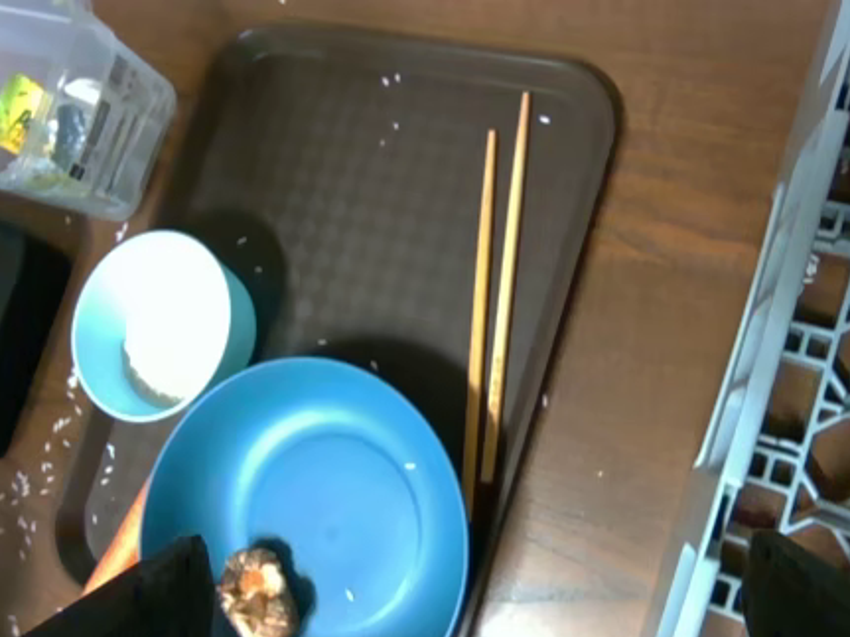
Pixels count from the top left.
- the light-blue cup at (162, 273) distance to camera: 42.7 cm
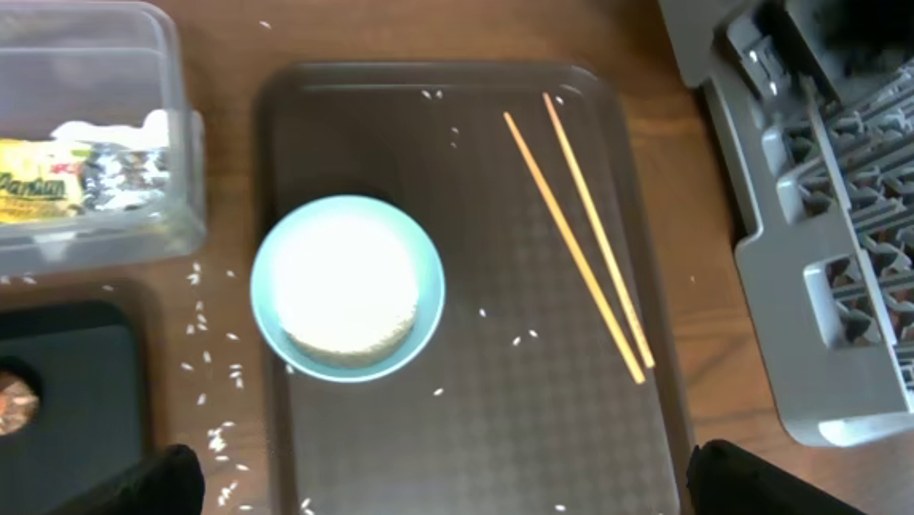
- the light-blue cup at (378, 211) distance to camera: 34.3 cm
